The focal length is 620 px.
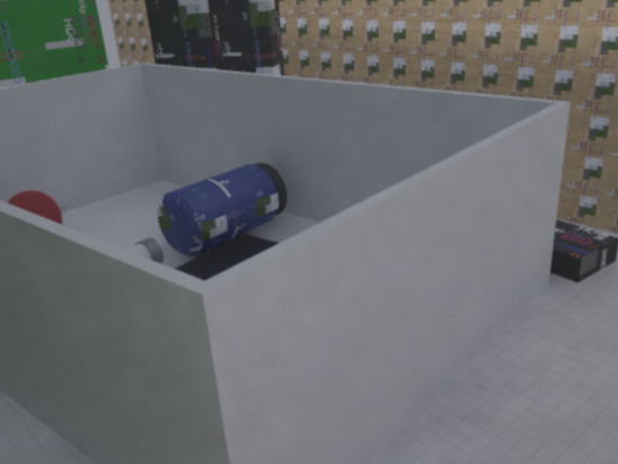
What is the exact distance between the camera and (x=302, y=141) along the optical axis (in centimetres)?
72.4

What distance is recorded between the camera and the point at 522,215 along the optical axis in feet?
1.607

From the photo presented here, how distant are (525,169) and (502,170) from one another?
0.146ft

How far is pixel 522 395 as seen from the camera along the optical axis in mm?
431

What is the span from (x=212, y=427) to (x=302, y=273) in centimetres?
8.1

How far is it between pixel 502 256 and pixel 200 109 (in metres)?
0.490

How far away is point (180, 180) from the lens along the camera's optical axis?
2.990 ft

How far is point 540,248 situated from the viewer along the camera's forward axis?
0.542m

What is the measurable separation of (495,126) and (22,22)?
64.3 centimetres

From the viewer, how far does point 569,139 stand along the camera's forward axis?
107.16 inches

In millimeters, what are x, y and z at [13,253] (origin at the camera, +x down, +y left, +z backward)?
(12, 169, -360)

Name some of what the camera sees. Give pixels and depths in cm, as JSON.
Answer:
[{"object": "jar", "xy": [220, 207], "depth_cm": 65.9}]

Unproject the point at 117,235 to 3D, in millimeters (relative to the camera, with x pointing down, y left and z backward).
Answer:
(5, 229, -750)

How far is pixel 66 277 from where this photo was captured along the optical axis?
1.063 feet

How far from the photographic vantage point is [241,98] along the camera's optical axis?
0.767 m
